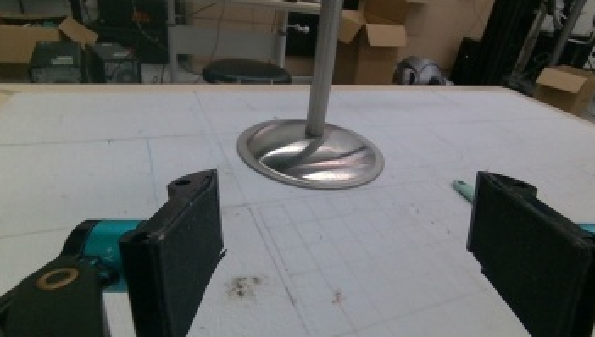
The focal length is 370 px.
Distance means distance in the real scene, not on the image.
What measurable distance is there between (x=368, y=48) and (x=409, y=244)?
216.8cm

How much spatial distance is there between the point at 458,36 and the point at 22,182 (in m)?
3.49

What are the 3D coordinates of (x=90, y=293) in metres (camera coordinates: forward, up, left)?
(0.059, -0.020, 0.033)

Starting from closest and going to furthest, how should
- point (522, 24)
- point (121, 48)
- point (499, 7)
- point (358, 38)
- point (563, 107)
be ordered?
point (499, 7), point (121, 48), point (358, 38), point (563, 107), point (522, 24)

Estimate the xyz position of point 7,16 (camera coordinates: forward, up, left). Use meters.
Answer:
(2.362, 0.949, 1.802)

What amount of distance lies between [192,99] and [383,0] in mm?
2357

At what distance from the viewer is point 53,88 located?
1.582 ft

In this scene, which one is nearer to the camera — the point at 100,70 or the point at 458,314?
the point at 458,314

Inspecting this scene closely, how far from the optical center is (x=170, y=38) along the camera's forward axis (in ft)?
6.28

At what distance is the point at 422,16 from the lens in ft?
9.52

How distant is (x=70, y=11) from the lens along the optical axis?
268.2 centimetres

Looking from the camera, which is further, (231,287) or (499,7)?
(499,7)

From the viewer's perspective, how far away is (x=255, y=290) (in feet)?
0.71

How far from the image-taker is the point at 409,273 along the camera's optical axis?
0.794 ft

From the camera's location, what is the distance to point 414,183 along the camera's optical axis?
1.141ft

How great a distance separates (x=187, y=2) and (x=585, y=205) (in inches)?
79.57

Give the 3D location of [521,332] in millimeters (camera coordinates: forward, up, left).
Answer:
(208, -97, -132)

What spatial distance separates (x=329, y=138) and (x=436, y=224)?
141mm

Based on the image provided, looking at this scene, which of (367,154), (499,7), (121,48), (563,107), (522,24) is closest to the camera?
(367,154)

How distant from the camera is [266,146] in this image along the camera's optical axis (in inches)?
14.09

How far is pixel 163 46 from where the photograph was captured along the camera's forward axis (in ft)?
7.70

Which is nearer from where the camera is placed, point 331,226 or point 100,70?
point 331,226

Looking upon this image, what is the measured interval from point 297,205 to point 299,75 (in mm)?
2653
